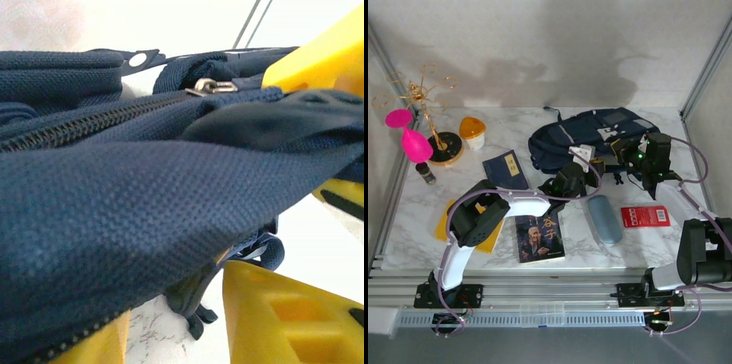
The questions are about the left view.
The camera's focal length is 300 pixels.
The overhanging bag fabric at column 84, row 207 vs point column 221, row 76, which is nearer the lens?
The overhanging bag fabric at column 84, row 207 is closest.

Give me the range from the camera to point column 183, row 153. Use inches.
Approximately 2.2 in.

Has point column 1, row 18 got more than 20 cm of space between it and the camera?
Yes.

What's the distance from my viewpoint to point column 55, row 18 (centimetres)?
I'd estimate 38.3 cm.

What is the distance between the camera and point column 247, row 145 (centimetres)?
Point column 247, row 145 sits about 6.4 cm away.

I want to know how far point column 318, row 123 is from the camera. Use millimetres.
Roughly 65 mm from the viewpoint.

